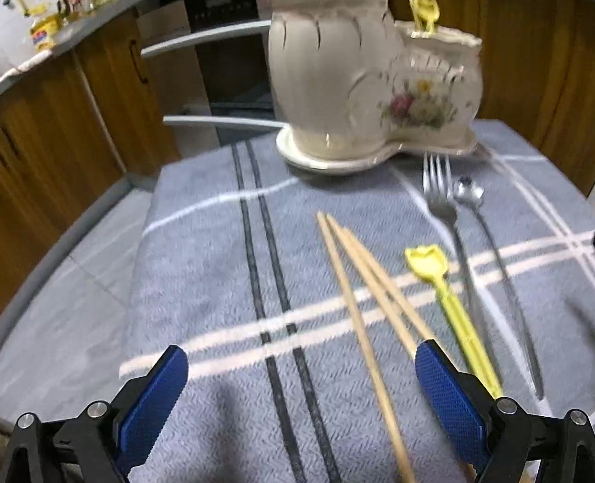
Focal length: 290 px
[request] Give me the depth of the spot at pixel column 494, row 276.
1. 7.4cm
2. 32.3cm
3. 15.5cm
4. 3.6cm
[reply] 3. 15.5cm
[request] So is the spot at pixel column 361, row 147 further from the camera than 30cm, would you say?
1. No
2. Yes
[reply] 1. No
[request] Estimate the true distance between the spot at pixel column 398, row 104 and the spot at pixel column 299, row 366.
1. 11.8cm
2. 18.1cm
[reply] 2. 18.1cm
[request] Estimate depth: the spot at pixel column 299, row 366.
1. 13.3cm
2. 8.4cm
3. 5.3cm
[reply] 1. 13.3cm
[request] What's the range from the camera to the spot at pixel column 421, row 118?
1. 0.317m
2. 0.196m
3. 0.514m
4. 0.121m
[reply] 2. 0.196m
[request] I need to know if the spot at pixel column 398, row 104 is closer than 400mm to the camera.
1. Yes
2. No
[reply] 1. Yes
